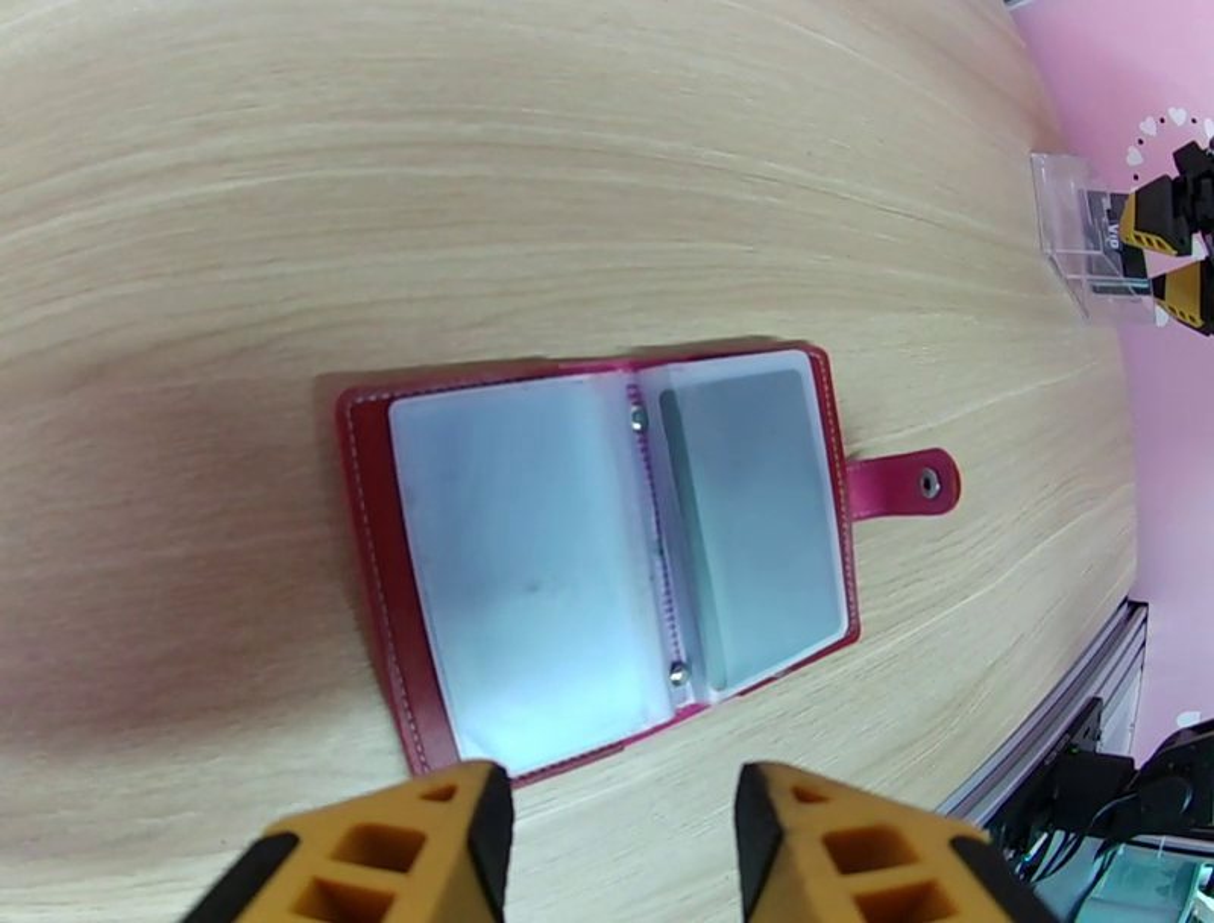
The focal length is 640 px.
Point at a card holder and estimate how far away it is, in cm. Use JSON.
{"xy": [604, 545], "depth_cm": 16.0}
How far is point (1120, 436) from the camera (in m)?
0.417
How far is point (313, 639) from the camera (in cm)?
13.2
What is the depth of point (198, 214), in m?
0.119
